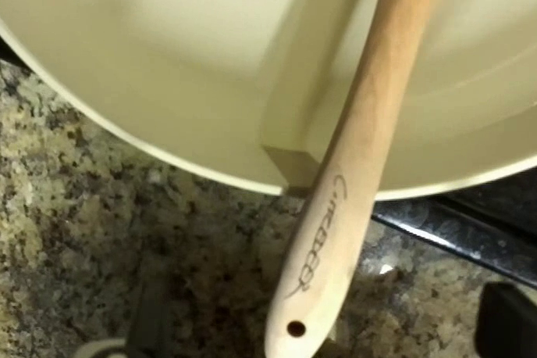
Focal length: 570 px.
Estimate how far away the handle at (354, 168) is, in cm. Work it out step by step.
True size ≈ 1.7 cm
Edge pixels: (325, 159), (379, 177)
Apparent size = √((379 - 325)² + (177 - 159)²) = 57 px
Distance = focal length × true size / apparent size = 570 × 1.7 / 57 = 17.0 cm
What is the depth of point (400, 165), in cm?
20.0
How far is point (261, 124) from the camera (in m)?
0.223
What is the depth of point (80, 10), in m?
0.207
